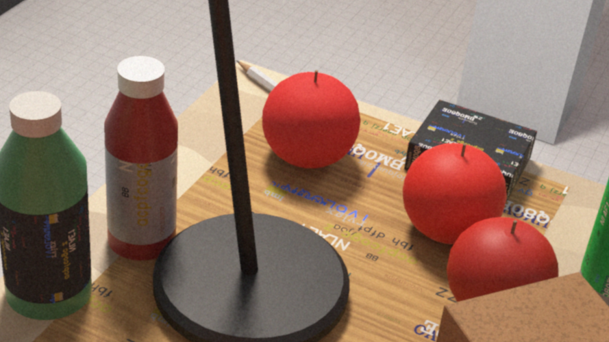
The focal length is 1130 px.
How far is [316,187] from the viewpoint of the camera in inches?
34.41

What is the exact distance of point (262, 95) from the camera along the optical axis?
3.179 ft

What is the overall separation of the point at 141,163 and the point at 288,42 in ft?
5.563

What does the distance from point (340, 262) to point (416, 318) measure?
6.5cm

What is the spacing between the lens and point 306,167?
87.9 centimetres

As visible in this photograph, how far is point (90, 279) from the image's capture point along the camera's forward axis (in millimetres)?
751

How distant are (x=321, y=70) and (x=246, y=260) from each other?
1.600m

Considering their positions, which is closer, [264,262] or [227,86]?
[227,86]

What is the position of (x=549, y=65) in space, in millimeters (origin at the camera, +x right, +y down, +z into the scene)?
(456, -197, 2097)

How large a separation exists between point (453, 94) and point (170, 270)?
1.609 meters

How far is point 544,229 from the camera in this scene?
2.810 ft

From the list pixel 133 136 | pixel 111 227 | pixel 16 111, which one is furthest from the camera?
pixel 111 227

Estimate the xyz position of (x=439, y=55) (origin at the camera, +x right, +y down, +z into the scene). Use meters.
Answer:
(0.290, -0.248, 2.418)

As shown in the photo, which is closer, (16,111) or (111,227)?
(16,111)

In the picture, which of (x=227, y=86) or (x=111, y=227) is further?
(x=111, y=227)

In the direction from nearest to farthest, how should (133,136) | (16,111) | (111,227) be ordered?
1. (16,111)
2. (133,136)
3. (111,227)

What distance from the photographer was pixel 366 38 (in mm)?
2449

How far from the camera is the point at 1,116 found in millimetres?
2110

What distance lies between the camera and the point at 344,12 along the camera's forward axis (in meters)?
2.532

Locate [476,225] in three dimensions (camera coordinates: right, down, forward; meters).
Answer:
(0.116, 0.037, 0.757)

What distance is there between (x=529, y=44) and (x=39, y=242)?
1.538 meters

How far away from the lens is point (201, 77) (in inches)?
89.47

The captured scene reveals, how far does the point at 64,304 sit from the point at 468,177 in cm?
29.0
